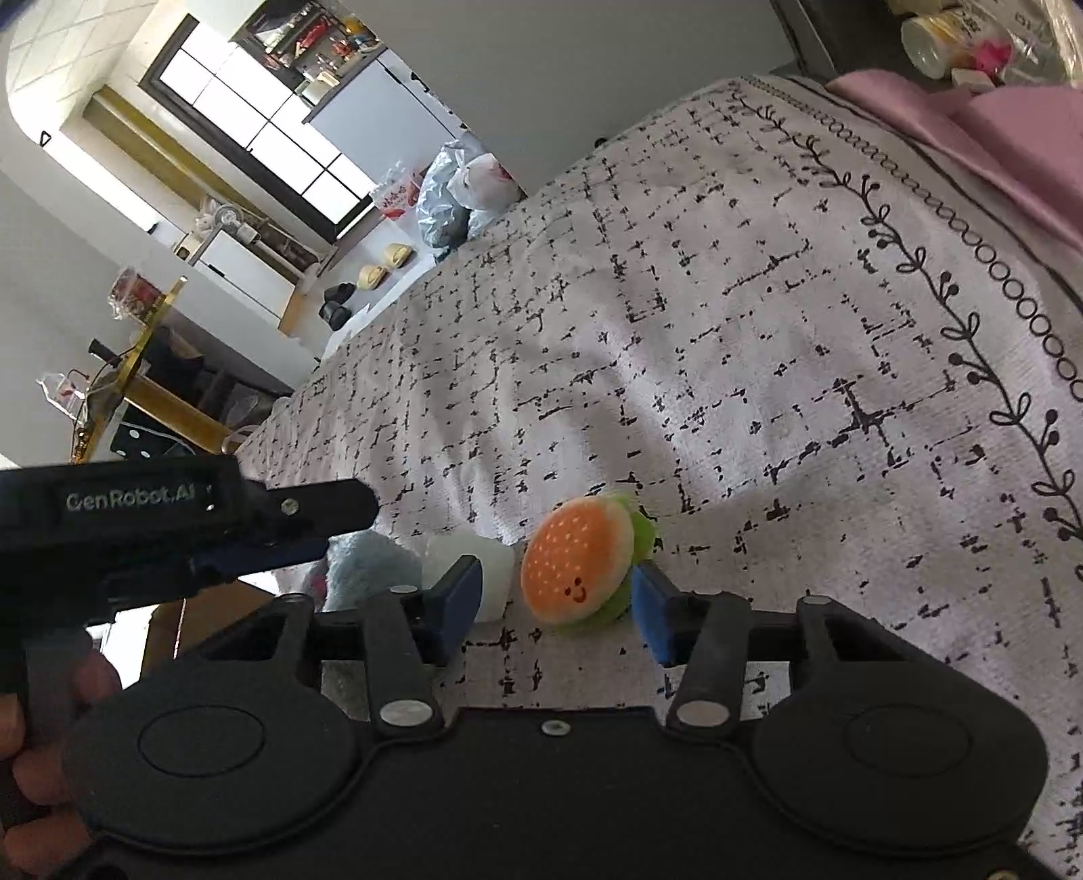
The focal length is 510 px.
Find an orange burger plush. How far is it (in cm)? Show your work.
Position in the image: (579, 567)
Opposite edges: (578, 498), (598, 624)
Size in the image = sqrt((598 - 578)^2 + (624 - 498)^2) = 128 px
True size: about 5.0 cm
Depth = focal length * true size / size in the image = 510 * 5.0 / 128 = 19.9 cm
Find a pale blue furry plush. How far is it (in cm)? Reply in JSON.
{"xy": [369, 562], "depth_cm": 22.5}
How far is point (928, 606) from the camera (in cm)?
12.3
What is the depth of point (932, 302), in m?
0.161
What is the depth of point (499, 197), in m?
1.315
